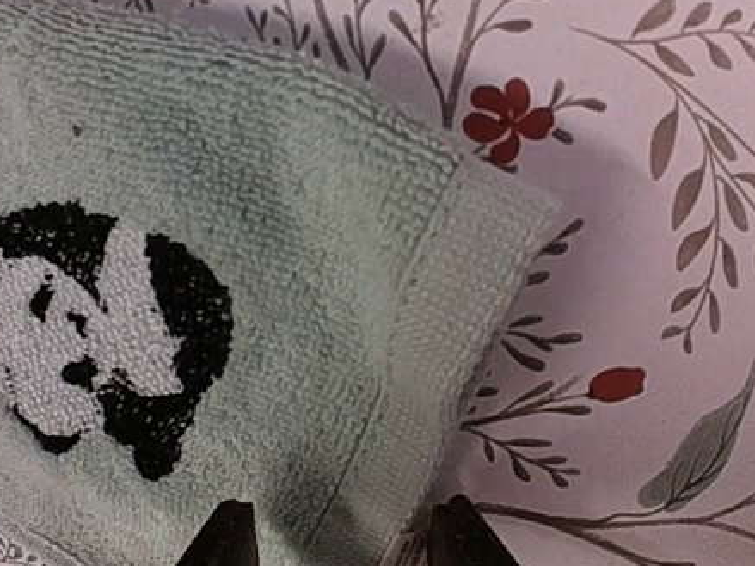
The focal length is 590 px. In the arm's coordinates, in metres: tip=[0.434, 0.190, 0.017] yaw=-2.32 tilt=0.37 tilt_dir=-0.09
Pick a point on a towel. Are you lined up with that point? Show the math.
Towel: at (135, 265)
Where the gripper would land: (347, 512)
Offset right in the picture ≈ -0.037 m
Offset up in the picture ≈ 0.045 m
Picture right, in the arm's axes = (cos(yaw), sin(yaw)) = (cos(-2.32), sin(-2.32)) = (-0.681, -0.732)
Picture up, in the arm's axes = (-sin(yaw), cos(yaw)) = (0.732, -0.681)
Move = offset right × picture right + offset up × picture up = -0.037 × (-0.681, -0.732) + 0.045 × (0.732, -0.681) = (0.058, -0.004) m
Goal = tip + move = (0.434, 0.190) + (0.058, -0.004) = (0.492, 0.186) m
Distance to move = √(0.058² + (-0.004)²) = 0.058 m
Lined up (within 0.02 m)? 0.058 ≥ 0.02, so no
